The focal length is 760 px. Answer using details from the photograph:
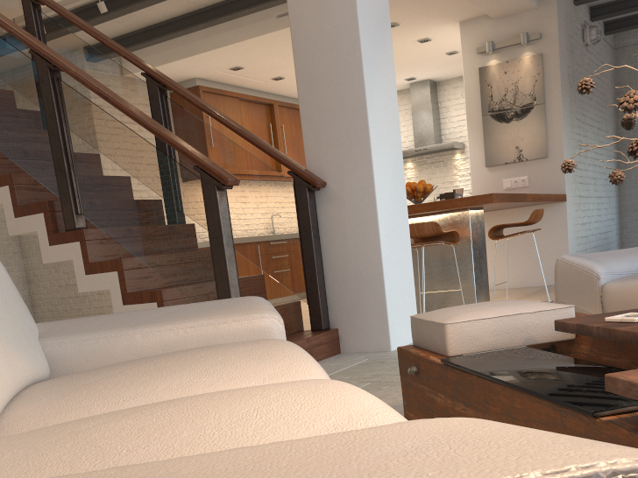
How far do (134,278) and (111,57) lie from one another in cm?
498

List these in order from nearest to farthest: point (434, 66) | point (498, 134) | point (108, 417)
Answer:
point (108, 417) → point (498, 134) → point (434, 66)

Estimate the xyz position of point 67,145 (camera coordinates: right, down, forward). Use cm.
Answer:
(-140, -50, 447)

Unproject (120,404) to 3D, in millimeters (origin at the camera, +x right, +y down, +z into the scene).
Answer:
(-386, 317, 1453)

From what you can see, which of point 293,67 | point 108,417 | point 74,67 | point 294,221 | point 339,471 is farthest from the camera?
point 293,67

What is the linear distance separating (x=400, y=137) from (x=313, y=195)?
674 millimetres

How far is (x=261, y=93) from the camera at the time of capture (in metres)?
10.9

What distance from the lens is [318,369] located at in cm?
158

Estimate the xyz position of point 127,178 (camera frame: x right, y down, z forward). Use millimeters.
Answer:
(-1031, -316, 4284)

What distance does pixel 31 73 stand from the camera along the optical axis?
4583mm

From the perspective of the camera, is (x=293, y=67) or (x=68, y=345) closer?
(x=68, y=345)

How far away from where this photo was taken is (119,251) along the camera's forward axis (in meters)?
4.62

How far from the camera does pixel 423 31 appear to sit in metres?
8.91

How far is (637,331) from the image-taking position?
170 cm

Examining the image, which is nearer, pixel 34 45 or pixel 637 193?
pixel 34 45

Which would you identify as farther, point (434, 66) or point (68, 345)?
point (434, 66)

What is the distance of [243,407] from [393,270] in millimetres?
3704

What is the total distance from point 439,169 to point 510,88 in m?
3.36

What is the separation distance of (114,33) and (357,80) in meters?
4.57

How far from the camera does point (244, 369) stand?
1569mm

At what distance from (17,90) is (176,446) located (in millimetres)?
4198

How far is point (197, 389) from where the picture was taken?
1.48 metres

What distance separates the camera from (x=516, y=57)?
839 centimetres
